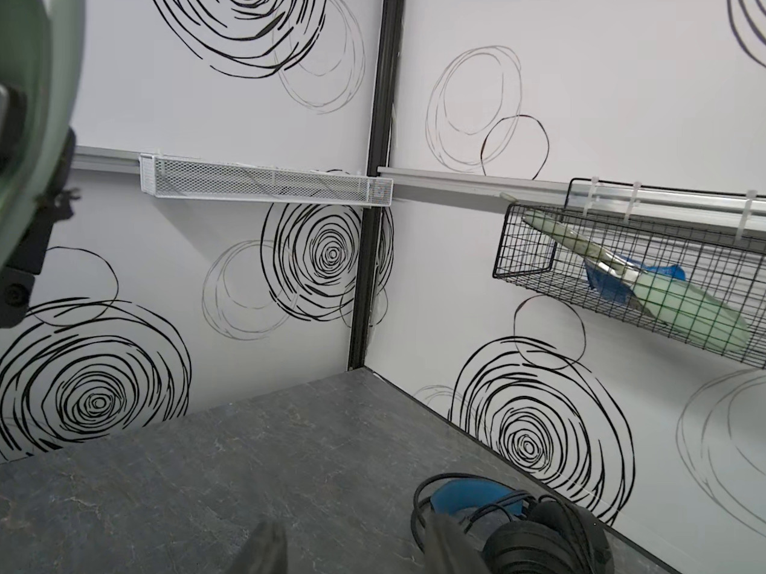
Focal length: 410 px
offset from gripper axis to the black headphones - 18.8 cm right, 29.1 cm down
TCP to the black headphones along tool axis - 18.3 cm
